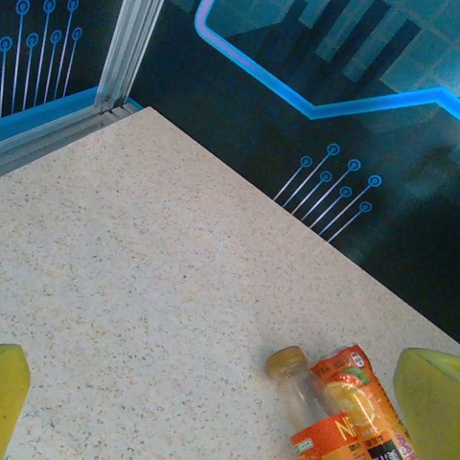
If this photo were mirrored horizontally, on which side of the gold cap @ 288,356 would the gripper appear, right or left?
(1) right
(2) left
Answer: 1
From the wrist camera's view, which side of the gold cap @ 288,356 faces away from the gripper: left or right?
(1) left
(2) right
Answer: 2
